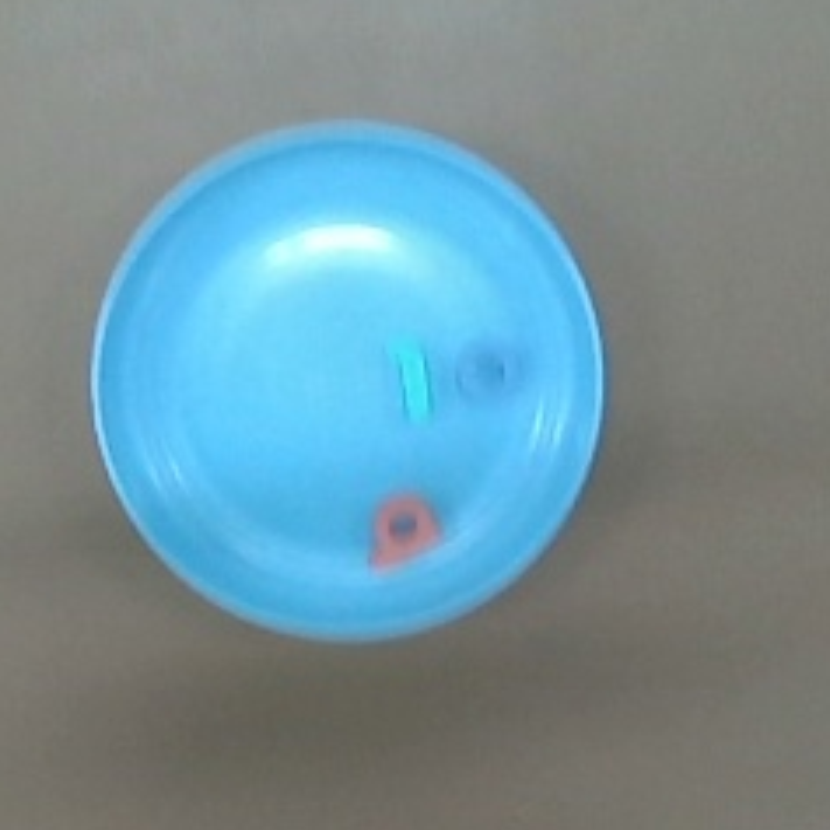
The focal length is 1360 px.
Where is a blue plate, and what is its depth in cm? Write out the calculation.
Position in the image: (351, 348)
Endpoints: (346, 124), (346, 639)
Size in pixels = 639 - 124 = 515 px
Actual size ≈ 20.0 cm
Depth = focal length * actual size / size in pixels = 1360 * 20.0 / 515 = 52.8 cm
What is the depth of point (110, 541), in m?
0.57
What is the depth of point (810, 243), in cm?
52.5
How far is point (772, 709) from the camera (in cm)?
57.1
